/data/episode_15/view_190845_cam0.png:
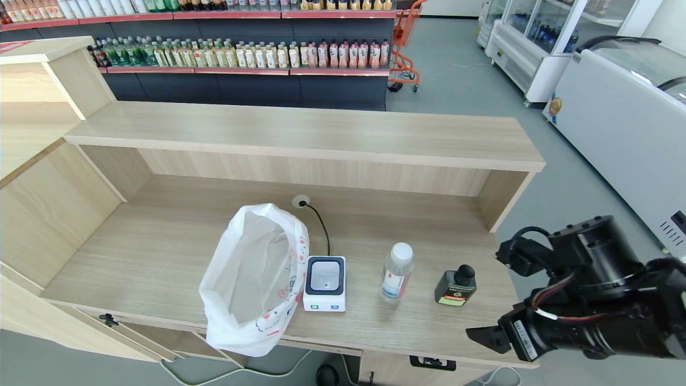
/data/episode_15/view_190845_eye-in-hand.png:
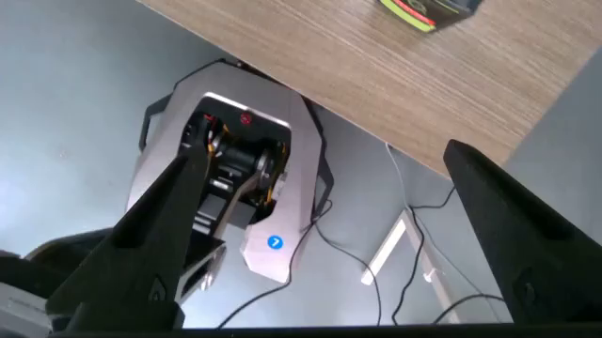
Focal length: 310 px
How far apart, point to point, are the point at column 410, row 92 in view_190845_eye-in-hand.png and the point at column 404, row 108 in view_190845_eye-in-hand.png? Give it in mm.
17 mm
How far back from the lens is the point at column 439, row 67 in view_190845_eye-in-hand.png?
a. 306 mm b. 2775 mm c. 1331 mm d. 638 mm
a. 306 mm
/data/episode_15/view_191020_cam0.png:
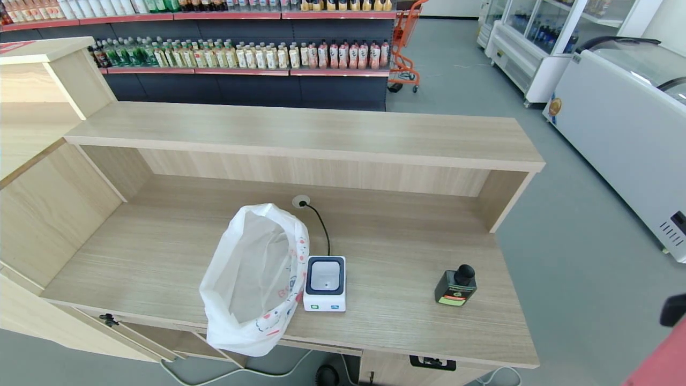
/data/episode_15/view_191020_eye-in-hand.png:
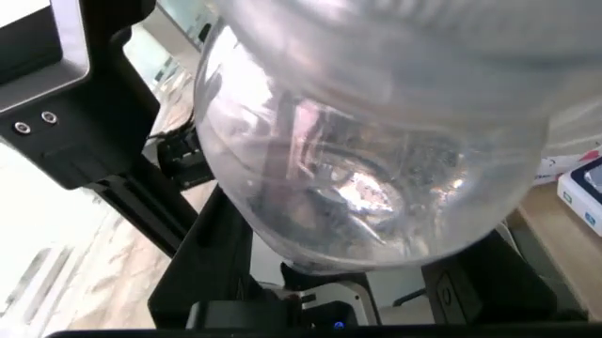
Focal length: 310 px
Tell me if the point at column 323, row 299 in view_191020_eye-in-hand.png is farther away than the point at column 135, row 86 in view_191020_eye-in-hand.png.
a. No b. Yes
b. Yes
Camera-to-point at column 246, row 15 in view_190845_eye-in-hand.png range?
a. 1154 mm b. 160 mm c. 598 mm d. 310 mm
d. 310 mm
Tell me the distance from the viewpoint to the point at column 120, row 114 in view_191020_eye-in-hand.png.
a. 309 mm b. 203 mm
b. 203 mm
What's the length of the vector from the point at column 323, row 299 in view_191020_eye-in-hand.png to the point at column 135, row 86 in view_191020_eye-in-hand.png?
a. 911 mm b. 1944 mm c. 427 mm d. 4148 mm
c. 427 mm
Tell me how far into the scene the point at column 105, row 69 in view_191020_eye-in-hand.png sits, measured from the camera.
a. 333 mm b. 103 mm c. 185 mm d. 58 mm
c. 185 mm
